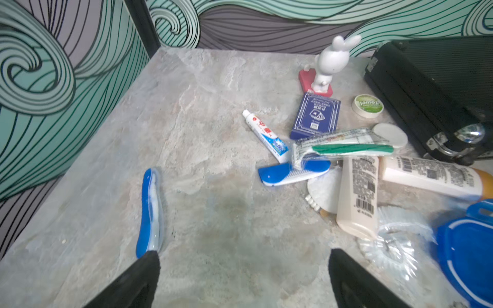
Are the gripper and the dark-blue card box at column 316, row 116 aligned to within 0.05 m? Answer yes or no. no
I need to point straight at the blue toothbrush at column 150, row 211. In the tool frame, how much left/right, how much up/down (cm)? left by 11.0 cm / down by 5.9 cm
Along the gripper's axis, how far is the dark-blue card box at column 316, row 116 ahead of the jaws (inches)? approx. 8.0 in
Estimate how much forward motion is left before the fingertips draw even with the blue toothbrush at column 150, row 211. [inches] approx. 3.7 in
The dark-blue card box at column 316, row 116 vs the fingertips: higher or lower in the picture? higher
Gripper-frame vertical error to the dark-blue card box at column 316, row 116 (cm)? up by 2.0 cm
